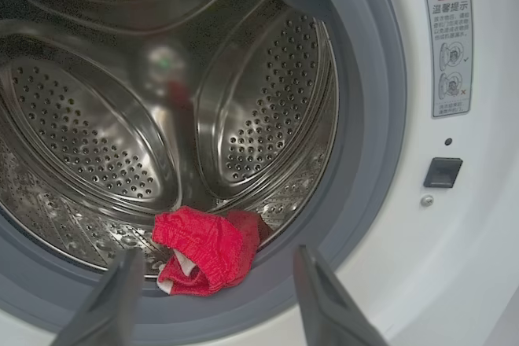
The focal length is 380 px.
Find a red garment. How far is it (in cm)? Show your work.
Pixel: (215, 241)
Edge pixels: (206, 295), (212, 214)
Size in pixels = sqrt((212 - 206)**2 + (295 - 214)**2) = 81 px
Actual size ~ 7.0 cm
Distance from the camera = focal length * actual size / size in pixels = 380 * 7.0 / 81 = 32.8 cm
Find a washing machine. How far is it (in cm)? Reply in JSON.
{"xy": [62, 77], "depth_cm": 49.7}
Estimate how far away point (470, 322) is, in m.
0.310
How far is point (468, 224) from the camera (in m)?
0.272
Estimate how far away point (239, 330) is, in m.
0.320
